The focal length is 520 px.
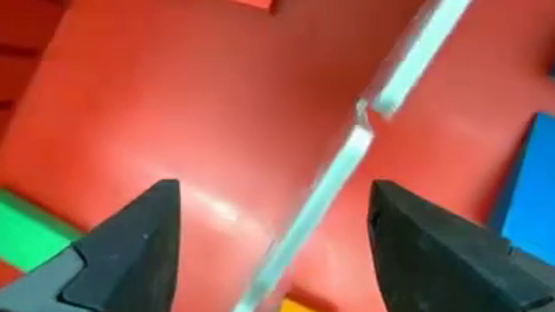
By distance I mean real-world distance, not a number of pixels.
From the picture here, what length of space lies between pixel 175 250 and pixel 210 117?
17.6 cm

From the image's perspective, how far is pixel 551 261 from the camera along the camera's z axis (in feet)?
0.77

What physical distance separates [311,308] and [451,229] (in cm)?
20.2

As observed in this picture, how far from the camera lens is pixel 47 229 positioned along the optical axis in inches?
10.64

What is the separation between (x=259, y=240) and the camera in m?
0.27

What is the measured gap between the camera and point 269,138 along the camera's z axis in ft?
0.87

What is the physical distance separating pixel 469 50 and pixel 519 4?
0.097 ft

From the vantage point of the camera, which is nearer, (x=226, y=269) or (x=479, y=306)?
(x=479, y=306)

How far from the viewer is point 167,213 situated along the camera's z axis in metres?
0.09

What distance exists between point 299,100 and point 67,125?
0.13 meters

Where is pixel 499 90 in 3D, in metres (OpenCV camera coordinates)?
(0.103, -0.031, 0.249)

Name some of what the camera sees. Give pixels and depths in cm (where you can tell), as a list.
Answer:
- blue block (547, 186): 23.9 cm
- divider (431, 7)

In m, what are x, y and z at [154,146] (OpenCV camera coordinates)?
(-0.065, -0.005, 0.272)

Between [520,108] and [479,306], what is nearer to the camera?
[479,306]

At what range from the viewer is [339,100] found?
258 mm

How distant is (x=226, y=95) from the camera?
0.864 ft

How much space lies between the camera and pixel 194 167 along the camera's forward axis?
0.27 metres
